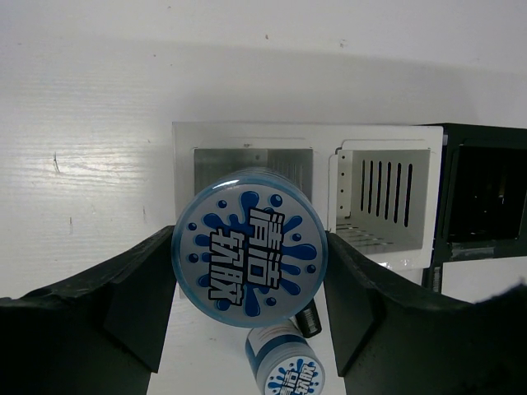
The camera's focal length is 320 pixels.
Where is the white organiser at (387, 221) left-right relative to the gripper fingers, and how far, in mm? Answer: right 111 mm
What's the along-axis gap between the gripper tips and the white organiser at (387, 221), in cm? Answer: around 8.0 cm
